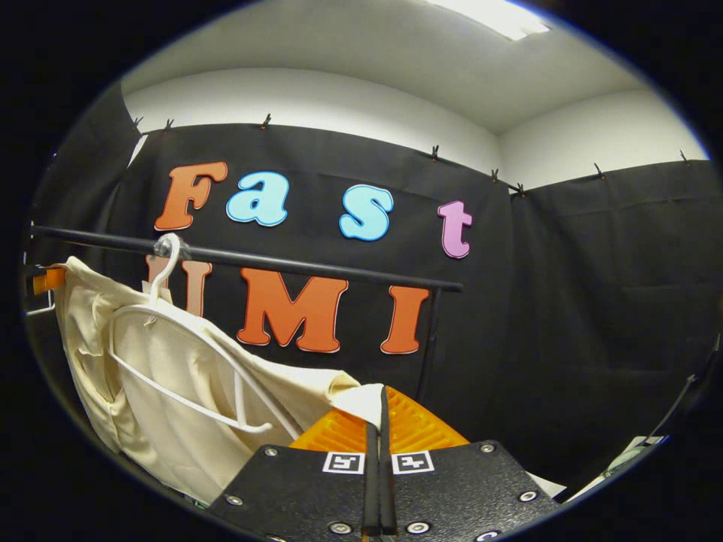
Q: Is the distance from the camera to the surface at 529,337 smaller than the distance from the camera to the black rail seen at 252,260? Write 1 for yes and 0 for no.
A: 0
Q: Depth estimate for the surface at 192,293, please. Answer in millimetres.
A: 716 mm or so.
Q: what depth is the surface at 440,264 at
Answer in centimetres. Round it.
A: The camera is 96 cm from the surface at 440,264.
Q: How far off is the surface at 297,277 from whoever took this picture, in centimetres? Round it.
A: About 82 cm.
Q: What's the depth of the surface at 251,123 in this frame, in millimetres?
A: 822 mm from the camera.
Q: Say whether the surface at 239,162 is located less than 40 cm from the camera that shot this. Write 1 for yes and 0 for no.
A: 0
